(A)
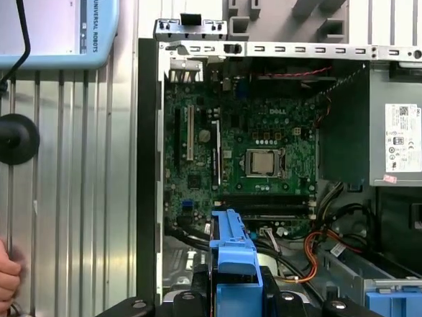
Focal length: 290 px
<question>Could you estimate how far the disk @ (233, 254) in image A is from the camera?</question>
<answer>0.134 m.</answer>
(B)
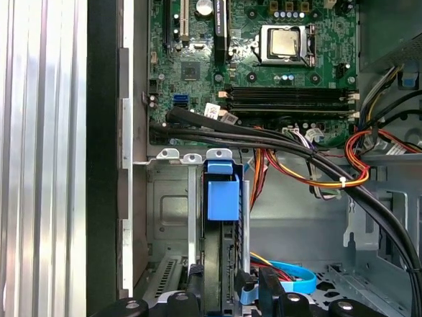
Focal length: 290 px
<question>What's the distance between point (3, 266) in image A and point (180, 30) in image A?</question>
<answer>0.435 m.</answer>
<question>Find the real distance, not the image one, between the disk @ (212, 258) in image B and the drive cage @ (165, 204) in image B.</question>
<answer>0.162 m.</answer>
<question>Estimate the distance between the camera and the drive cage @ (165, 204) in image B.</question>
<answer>0.347 m.</answer>
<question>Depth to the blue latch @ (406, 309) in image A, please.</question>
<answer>0.300 m.</answer>
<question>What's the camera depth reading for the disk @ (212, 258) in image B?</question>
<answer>0.196 m.</answer>
